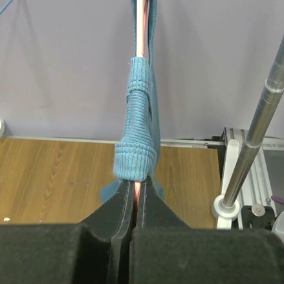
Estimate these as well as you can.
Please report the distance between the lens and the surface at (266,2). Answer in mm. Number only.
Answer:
417
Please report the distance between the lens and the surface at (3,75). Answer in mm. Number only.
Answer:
588
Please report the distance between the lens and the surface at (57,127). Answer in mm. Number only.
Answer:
731
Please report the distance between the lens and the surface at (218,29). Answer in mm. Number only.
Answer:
462
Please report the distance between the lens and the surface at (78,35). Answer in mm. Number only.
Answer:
494
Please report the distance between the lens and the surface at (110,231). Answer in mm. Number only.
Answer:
70
